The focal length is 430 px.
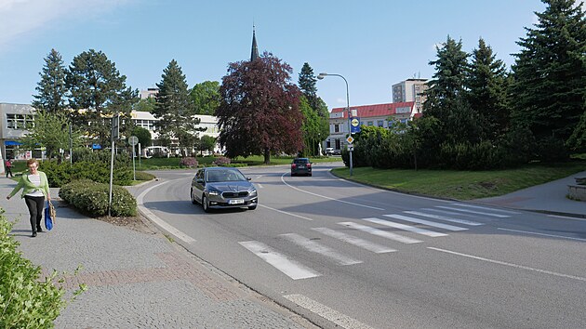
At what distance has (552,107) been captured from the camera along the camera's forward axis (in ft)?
94.4

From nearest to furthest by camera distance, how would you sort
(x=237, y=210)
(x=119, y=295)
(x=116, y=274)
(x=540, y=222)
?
(x=119, y=295) < (x=116, y=274) < (x=540, y=222) < (x=237, y=210)

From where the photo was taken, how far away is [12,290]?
2928 mm

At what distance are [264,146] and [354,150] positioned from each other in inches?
635

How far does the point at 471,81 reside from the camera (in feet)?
123

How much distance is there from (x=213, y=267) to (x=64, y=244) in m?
3.52

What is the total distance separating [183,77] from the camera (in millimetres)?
74938

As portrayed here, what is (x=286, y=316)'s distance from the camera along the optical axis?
4988 millimetres

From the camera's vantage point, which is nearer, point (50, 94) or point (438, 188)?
point (438, 188)

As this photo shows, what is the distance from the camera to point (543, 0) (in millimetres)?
29969

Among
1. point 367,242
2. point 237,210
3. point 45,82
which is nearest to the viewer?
point 367,242

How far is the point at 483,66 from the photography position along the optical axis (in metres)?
36.1

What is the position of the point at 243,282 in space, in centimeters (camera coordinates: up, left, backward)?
(-180, 76, -667)

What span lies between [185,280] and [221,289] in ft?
2.37

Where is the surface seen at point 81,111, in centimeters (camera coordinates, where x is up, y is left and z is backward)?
(757, 3049, -6266)

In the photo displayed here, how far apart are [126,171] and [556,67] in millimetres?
28852

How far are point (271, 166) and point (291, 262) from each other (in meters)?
52.2

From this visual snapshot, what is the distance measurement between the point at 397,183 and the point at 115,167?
57.6ft

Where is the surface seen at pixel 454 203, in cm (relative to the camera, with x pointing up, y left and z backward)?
(-154, -628, -1691)

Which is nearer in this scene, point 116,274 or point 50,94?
point 116,274

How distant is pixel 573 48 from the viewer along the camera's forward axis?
28172 mm

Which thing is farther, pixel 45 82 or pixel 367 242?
pixel 45 82

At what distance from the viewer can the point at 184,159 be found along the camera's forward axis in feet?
196
